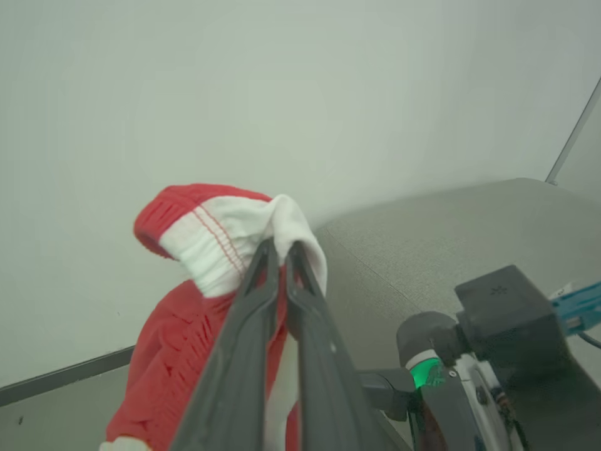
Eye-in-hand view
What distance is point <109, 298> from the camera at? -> 54.7 cm.
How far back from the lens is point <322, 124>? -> 62.6 cm.
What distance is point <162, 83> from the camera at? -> 42.7 cm.
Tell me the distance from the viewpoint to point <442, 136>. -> 86.1 cm.
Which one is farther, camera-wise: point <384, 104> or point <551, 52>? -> Point <551, 52>.
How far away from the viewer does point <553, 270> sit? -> 59.9 cm.
